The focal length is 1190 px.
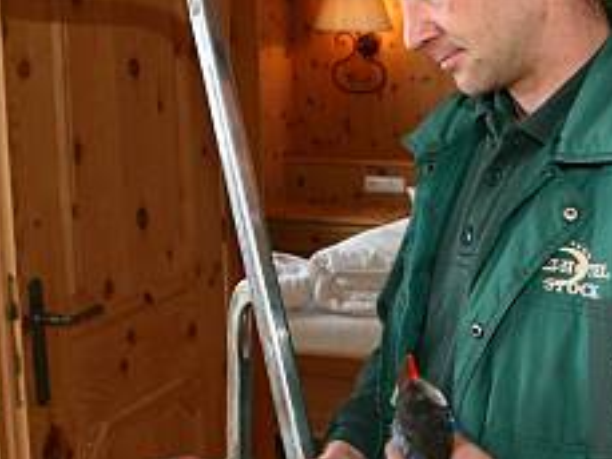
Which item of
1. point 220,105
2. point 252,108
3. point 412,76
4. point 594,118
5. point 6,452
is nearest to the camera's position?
point 594,118

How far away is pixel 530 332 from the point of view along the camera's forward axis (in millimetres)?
1194

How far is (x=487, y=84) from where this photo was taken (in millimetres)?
1249

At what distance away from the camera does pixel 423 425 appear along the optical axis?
1.12m

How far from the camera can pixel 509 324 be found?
1.21 metres

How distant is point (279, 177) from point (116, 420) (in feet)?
12.6

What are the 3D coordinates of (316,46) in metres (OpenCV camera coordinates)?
(0.06, -0.97, 6.33)

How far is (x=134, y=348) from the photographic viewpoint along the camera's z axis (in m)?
2.64

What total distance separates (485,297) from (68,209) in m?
1.34

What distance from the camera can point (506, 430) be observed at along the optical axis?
1.22 meters

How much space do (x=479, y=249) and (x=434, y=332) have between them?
14 centimetres

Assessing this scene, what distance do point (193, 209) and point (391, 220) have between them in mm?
2960

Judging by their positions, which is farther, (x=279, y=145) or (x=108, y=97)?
(x=279, y=145)

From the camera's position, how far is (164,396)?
9.08 ft

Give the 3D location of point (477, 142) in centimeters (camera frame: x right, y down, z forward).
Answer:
(21, -11, 145)

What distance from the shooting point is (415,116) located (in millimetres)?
6133

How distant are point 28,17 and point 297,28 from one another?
4.20m

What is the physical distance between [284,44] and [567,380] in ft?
17.5

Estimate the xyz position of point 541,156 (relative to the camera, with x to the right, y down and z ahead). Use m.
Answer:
(0.25, -0.08, 1.25)

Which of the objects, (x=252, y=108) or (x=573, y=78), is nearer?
(x=573, y=78)

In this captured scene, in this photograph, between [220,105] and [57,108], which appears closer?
[220,105]

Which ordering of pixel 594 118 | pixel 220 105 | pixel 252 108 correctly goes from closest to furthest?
pixel 594 118
pixel 220 105
pixel 252 108

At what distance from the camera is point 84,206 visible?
2.44 metres
